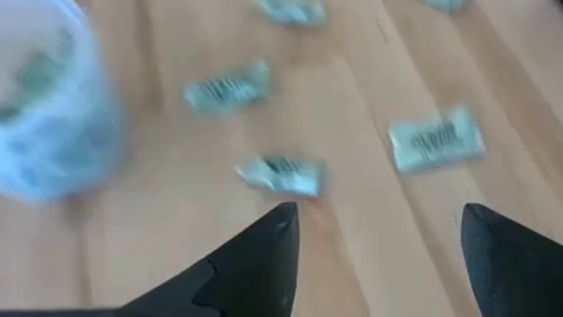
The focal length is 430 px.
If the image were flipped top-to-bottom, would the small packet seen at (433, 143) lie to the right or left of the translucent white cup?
right
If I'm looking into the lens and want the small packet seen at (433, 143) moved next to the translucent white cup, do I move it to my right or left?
right
